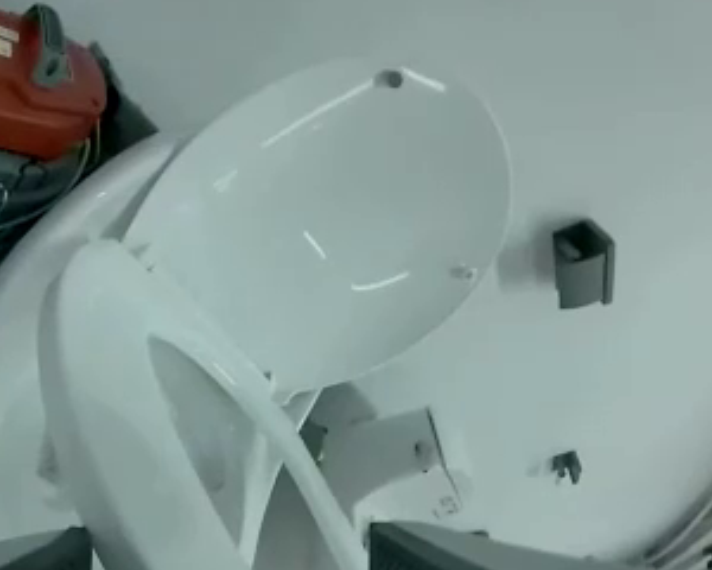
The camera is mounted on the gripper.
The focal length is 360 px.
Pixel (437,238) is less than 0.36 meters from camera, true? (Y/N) N.
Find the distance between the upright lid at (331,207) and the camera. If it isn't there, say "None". 0.399 meters.
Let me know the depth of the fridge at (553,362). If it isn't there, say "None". None
